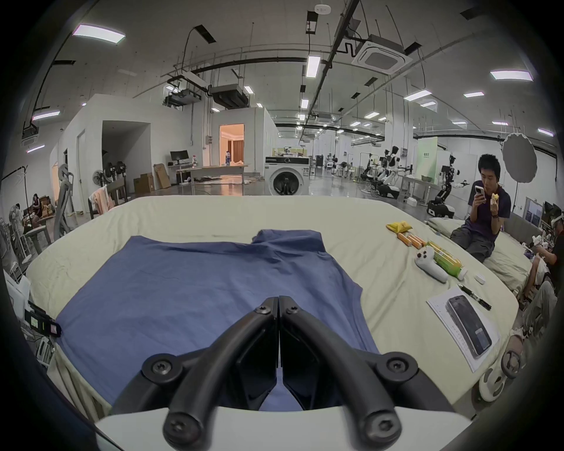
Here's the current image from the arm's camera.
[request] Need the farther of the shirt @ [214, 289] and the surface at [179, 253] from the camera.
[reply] The surface at [179, 253] is deeper.
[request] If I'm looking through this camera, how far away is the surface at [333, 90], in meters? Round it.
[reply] The camera is 6.66 meters from the surface at [333, 90].
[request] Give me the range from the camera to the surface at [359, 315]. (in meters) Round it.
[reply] Estimated at 0.24 meters.
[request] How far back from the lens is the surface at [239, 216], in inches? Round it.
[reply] Approximately 27 inches.
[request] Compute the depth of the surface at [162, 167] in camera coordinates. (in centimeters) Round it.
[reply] It's about 452 centimeters away.
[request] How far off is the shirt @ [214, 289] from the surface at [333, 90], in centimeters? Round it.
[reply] Approximately 1007 centimeters.
